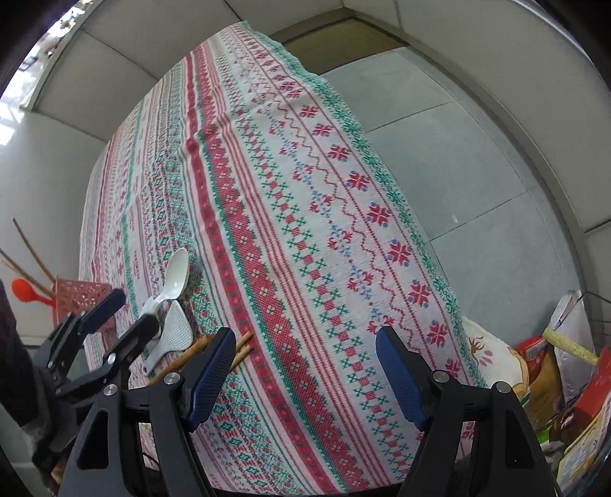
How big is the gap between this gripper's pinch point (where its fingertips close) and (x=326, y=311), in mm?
31

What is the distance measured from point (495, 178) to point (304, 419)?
58.8 cm

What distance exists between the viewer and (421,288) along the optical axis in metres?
0.138

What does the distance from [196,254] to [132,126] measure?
45.6cm

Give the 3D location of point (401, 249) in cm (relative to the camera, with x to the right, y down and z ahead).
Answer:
(6.1, -1.3, 14.5)

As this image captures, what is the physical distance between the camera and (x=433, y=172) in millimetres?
439

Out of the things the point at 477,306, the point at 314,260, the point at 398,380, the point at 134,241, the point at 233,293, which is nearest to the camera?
the point at 398,380

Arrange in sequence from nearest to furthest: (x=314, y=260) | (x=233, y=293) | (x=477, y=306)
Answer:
1. (x=314, y=260)
2. (x=233, y=293)
3. (x=477, y=306)

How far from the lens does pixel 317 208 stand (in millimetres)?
166

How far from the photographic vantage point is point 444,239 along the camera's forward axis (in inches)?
16.66

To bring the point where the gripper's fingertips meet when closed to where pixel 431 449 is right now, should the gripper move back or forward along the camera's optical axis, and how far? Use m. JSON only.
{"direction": "back", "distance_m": 0.086}

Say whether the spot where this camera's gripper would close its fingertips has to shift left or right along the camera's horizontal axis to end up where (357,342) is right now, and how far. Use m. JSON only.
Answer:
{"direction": "right", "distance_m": 0.032}

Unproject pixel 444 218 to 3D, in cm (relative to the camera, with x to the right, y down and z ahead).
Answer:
(28.8, -10.5, 42.6)

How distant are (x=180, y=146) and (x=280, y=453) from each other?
1.193 feet

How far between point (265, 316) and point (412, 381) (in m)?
0.121

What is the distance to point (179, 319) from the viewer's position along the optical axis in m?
0.199

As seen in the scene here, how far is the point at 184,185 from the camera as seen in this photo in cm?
22.3

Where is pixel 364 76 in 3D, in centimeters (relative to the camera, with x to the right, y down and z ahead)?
(17.2, -58.2, 51.8)

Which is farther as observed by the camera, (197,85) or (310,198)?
(197,85)

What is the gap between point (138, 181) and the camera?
0.921 feet

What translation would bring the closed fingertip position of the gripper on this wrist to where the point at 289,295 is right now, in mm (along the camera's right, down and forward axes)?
(-14, -17, 39)

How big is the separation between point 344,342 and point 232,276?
0.338 feet

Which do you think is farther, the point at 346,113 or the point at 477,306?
the point at 477,306

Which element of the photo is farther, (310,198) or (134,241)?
(134,241)

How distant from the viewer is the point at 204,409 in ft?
0.229

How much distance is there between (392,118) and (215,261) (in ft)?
1.826

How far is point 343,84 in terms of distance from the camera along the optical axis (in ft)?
1.766
